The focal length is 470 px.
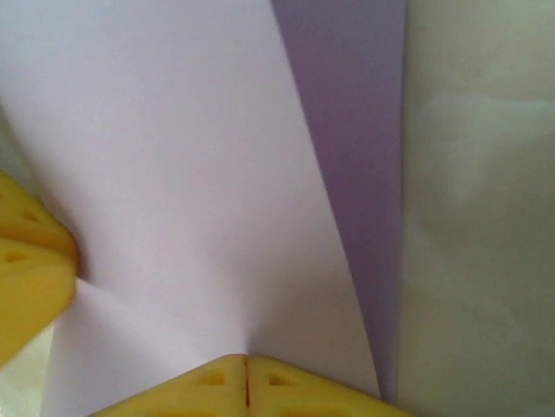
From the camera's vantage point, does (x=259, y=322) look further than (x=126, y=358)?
No

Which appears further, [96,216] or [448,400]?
[96,216]

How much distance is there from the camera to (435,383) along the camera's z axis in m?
0.072

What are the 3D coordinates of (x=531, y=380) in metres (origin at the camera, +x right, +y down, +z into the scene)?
(0.033, 0.023, 0.064)

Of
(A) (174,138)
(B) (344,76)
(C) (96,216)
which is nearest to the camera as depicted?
(B) (344,76)

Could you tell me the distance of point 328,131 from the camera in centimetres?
7.3

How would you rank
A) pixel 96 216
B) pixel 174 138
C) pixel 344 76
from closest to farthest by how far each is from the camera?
pixel 344 76, pixel 174 138, pixel 96 216

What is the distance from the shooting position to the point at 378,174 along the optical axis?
0.070 m

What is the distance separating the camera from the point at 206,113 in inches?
3.40

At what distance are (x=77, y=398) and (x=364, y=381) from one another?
0.100 metres

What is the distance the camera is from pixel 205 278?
96 mm

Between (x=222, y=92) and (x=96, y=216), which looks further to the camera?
(x=96, y=216)

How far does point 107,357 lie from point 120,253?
0.033 meters

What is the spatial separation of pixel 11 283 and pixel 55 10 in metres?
0.065

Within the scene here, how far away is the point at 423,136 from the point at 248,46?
0.033m

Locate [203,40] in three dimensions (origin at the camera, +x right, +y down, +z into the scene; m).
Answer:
(-0.013, -0.030, 0.083)

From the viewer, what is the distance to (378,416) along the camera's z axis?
0.069 m

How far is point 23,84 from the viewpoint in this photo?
12.4cm

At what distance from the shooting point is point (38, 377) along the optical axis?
154 mm

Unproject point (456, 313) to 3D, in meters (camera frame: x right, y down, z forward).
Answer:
(0.025, 0.015, 0.068)

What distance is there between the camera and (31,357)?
154mm

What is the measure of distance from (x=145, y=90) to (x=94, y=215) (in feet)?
0.125
